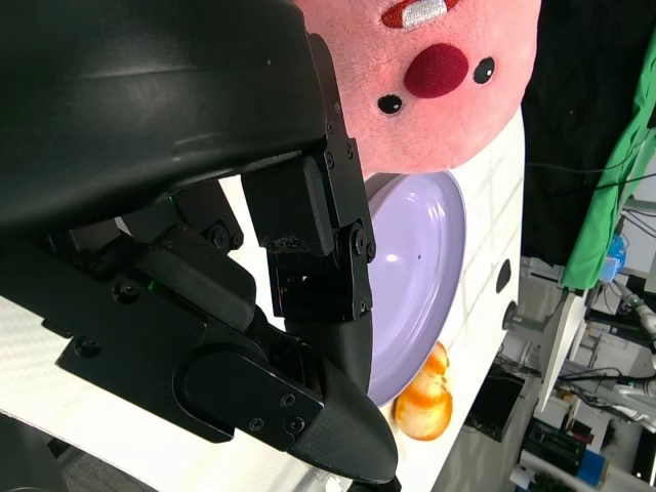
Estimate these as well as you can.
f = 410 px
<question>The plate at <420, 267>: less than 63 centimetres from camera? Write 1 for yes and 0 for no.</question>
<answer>1</answer>
